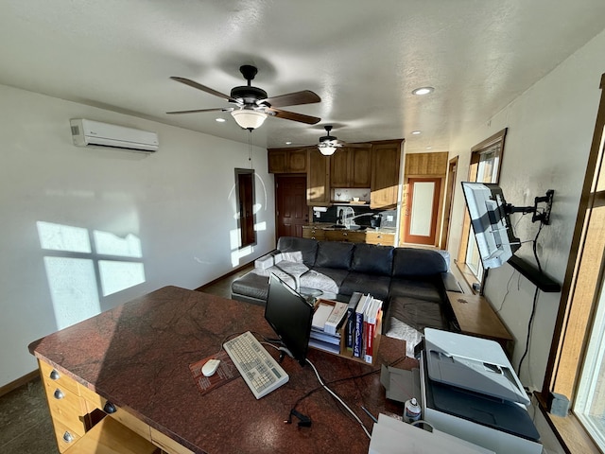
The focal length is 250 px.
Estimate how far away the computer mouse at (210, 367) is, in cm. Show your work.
Edge pixels: (217, 359), (204, 376)
Real size ≈ 10.2 cm
Size in pixels = sqrt((217 - 204)^2 + (376 - 359)^2) = 21 px
Depth = focal length * real size / size in pixels = 250 * 10.2 / 21 = 121.4 cm
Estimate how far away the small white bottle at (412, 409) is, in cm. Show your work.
Edge pixels: (412, 397), (412, 423)
Real size ≈ 8.9 cm
Size in pixels = 423 - 397 = 26 px
Depth = focal length * real size / size in pixels = 250 * 8.9 / 26 = 85.6 cm
